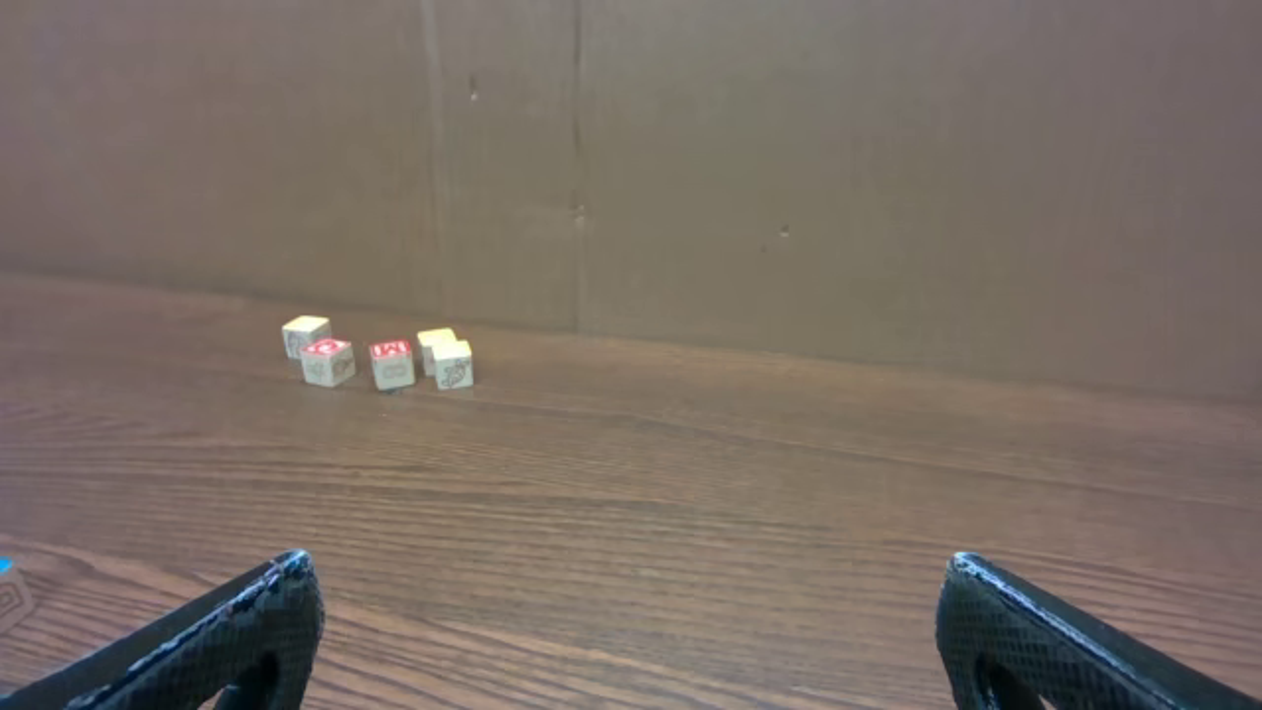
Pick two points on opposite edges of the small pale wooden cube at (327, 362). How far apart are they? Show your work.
Actual size ≈ 4.1 cm
Edge pixels: (302, 362), (353, 362)
Size in the image = 353 − 302 = 51 px
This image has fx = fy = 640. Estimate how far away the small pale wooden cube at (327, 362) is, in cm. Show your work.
Distance = focal length × actual size ÷ size in the image = 640 × 4.1 ÷ 51 = 51.5 cm
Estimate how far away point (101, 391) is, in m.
0.517
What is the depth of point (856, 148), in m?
0.536
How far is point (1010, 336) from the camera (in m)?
0.572
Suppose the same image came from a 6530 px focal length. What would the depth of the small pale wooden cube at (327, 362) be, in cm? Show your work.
Distance = focal length × actual size ÷ size in the image = 6530 × 4.1 ÷ 51 = 525.0 cm
